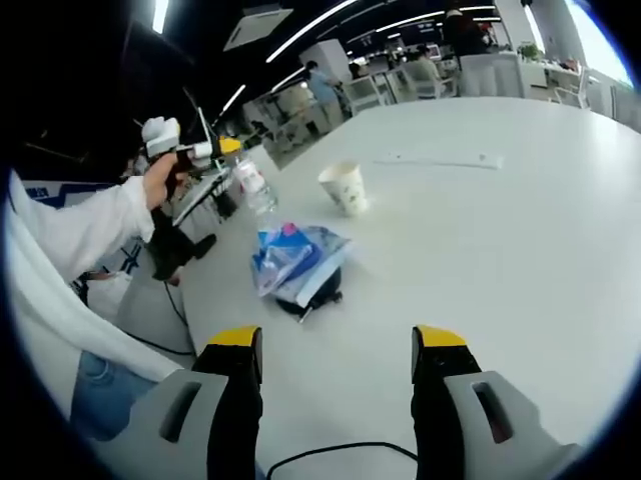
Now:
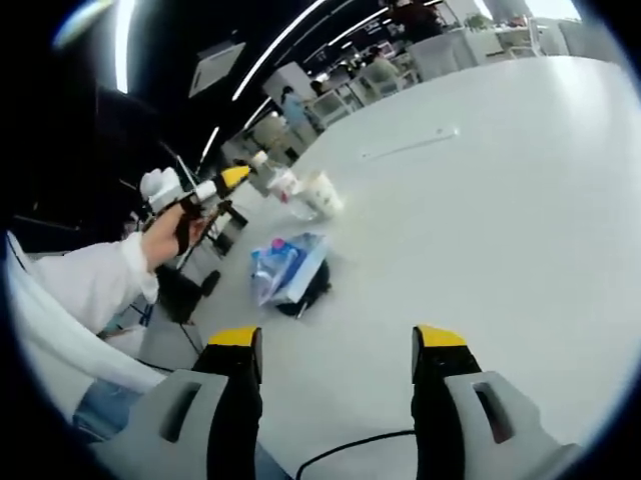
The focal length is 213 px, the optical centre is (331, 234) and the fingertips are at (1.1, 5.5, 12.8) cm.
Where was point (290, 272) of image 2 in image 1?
[300, 269]
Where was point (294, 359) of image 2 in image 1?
[290, 362]
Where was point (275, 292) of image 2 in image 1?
[280, 286]
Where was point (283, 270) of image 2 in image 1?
[293, 264]
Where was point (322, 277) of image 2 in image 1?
[333, 282]
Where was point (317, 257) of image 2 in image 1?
[334, 262]
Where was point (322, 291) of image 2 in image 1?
[331, 297]
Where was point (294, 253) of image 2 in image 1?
[309, 249]
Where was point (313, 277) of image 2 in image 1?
[325, 282]
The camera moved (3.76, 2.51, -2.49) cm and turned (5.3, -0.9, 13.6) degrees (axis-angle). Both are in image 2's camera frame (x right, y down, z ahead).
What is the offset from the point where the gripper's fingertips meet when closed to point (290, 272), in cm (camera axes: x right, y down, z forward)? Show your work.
Match in image 1: (300, 269)
Lens distortion: small
Corrected for the turn = (300, 269) rotated by (-5.3, 0.9, -13.6) degrees = (314, 295)
Disparity in x = 314 − 290 = 24 px
Pixels from centre = 314 − 331 = -17 px
Depth = (focal length × move right − pixels from centre × move ahead) / disparity = (213 × 3.76 − (-17) × (-2.49)) / 24 = (800.88 − 42.33) / 24 = 758.55 / 24 = 31.6 cm
Right of the camera ≈ -6.2 cm
Down from the camera ≈ 5.8 cm
From the fingertips = (right, down, depth) − fingertips = (-6.2, 5.8, 31.6) − (1.1, 5.5, 12.8) = (-7.3, 0.3, 18.8) cm
Is that point where the fingertips would close? no
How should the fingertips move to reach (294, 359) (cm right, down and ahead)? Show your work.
Match in image 1: (290, 362)
Lens distortion: too large to triangulate
Depth ≈ 23.2 cm
Right of the camera ≈ -4.6 cm
Down from the camera ≈ 15.8 cm
From the fingertips = (right, down, depth) − fingertips = (-4.6, 15.8, 23.2) − (1.1, 5.5, 12.8) = (-5.7, 10.3, 10.4) cm
Is that point where the fingertips would close? no
